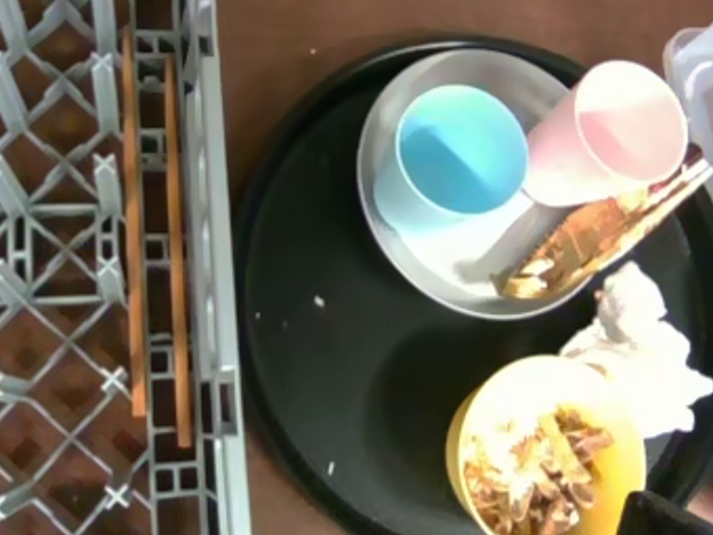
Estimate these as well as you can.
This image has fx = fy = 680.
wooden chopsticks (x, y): 175,229
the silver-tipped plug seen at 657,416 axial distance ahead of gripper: not visible
